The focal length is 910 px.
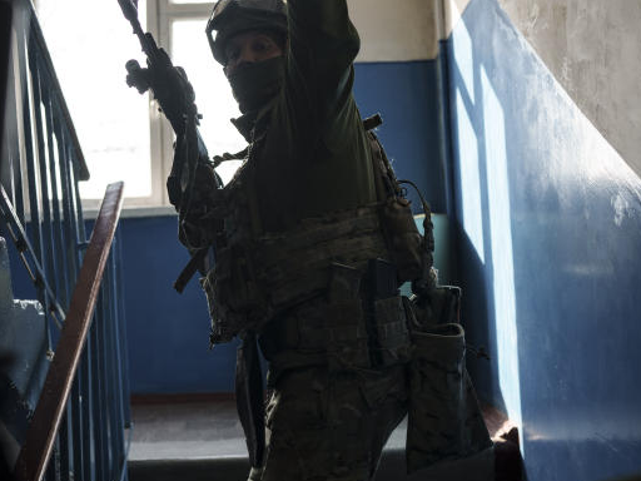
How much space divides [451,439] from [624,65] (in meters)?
0.97

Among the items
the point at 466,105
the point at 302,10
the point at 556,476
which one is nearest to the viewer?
the point at 302,10

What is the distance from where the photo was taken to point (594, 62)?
7.89 ft

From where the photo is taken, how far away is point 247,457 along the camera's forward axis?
3.19 metres

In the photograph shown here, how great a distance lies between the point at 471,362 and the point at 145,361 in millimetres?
1614

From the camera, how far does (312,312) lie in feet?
6.37

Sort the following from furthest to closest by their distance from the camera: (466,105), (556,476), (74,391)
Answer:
(466,105)
(556,476)
(74,391)

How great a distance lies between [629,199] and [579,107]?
441mm

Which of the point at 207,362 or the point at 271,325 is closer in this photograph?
the point at 271,325

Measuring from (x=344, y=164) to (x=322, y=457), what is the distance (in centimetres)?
63

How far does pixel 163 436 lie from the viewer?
371 cm

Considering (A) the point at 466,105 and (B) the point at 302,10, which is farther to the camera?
(A) the point at 466,105

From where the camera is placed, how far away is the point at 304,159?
1.98 metres

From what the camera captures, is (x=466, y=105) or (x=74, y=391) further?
(x=466, y=105)

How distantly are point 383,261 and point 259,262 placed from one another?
271 millimetres

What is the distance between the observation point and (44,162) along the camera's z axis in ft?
8.16

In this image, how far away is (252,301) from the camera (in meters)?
1.98

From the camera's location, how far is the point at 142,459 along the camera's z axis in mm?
3239

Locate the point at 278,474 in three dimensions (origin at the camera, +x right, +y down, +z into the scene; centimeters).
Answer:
(-9, 47, 187)

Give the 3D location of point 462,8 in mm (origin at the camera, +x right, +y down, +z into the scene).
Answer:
(655, -1071, 4194)

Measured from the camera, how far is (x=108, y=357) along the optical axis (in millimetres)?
2885

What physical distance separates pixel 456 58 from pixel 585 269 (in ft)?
6.63

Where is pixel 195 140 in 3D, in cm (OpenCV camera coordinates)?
(-31, -25, 225)
